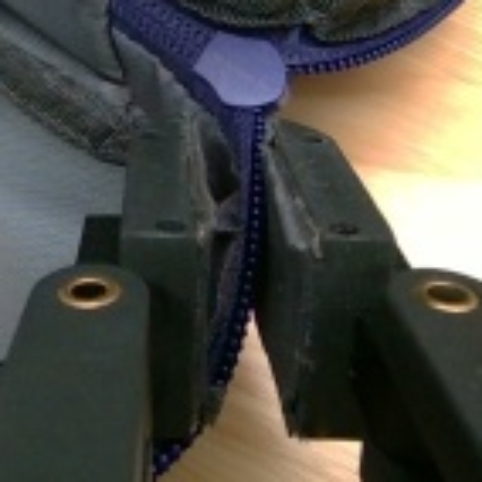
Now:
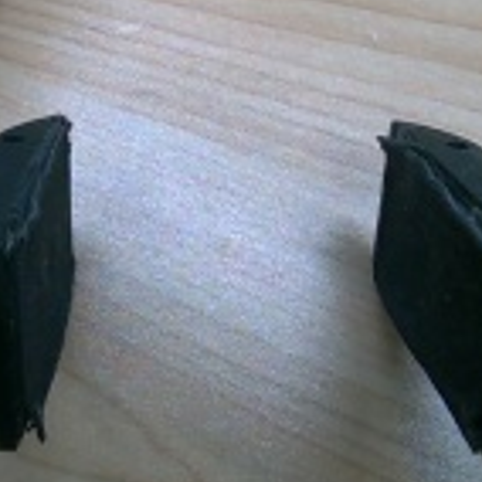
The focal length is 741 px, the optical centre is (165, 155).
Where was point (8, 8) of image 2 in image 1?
hidden
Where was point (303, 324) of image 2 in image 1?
out of view
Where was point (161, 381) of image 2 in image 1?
out of view
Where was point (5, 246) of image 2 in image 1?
on the gripper
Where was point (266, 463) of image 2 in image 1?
out of view
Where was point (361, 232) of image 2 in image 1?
out of view
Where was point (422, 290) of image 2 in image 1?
on the gripper
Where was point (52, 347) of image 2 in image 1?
on the gripper
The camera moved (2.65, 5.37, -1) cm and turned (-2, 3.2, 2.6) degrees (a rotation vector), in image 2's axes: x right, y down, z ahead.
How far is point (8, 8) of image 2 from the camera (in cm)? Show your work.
Match in image 1: hidden, so can't triangulate
Depth by eye ≈ 13.4 cm
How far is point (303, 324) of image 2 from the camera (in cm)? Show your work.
Match in image 1: out of view, so can't triangulate
Depth by eye ≈ 10.6 cm
